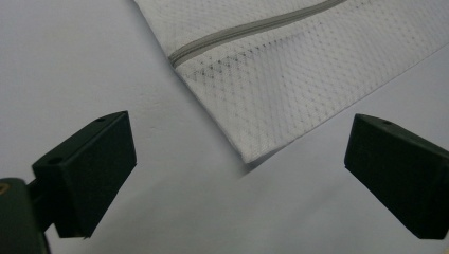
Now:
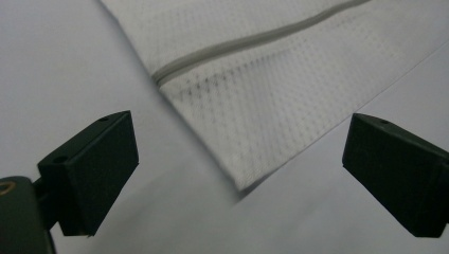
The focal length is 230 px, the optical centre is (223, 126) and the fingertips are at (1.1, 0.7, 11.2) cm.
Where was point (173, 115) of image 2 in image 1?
[187, 94]
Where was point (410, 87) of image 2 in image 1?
[431, 71]
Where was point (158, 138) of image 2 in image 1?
[173, 114]
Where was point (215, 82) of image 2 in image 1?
[227, 63]
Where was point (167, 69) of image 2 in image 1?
[183, 51]
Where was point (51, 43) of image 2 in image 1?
[77, 28]
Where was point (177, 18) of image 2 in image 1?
[193, 3]
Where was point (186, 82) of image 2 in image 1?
[200, 63]
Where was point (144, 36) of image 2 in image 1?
[161, 20]
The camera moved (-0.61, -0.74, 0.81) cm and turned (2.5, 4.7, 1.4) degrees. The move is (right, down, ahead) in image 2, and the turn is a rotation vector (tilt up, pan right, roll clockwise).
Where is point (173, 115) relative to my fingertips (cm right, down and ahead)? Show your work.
Match in image 1: (187, 94)
Lens distortion: small
With the camera's turn undone = (187, 94) rotated by (-2.5, -4.7, -1.4) degrees = (167, 105)
Shift in y = 105 - 115 = -10 px
Pixels from centre = 105 - 126 = -21 px
Depth = (focal length * move down - pixels from centre * move ahead) / shift = (230 * (-0.74) - (-21) * 0.81) / (-10) = (-170.2 - (-17.01)) / (-10) = -153.19 / (-10) = 15.3 cm
Right of the camera = (x - centre x) * depth / focal length = (173 - 223) * 15.3 / 230 = -3.3 cm
Down from the camera = (y - centre y) * depth / focal length = (115 - 126) * 15.3 / 230 = -0.7 cm
Offset = (right, down, depth) - fingertips = (-3.3, -0.7, 15.3) - (1.1, 0.7, 11.2) = (-4.4, -1.4, 4.1) cm
Between the fingers? no
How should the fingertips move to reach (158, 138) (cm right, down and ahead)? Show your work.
Match in image 1: (173, 114)
Lens distortion: small
With the camera's turn undone = (173, 114) rotated by (-2.5, -4.7, -1.4) degrees = (153, 125)
Shift in y = 125 - 138 = -13 px
Pixels from centre = 125 - 126 = -1 px
Depth = (focal length * move down - pixels from centre * move ahead) / shift = (230 * (-0.74) - (-1) * 0.81) / (-13) = (-170.2 - (-0.81)) / (-13) = -169.39 / (-13) = 13.0 cm
Right of the camera = (x - centre x) * depth / focal length = (158 - 223) * 13.0 / 230 = -3.7 cm
Down from the camera = (y - centre y) * depth / focal length = (138 - 126) * 13.0 / 230 = 0.7 cm
Offset = (right, down, depth) - fingertips = (-3.7, 0.7, 13.0) - (1.1, 0.7, 11.2) = (-4.8, 0.0, 1.8) cm
Between the fingers? no
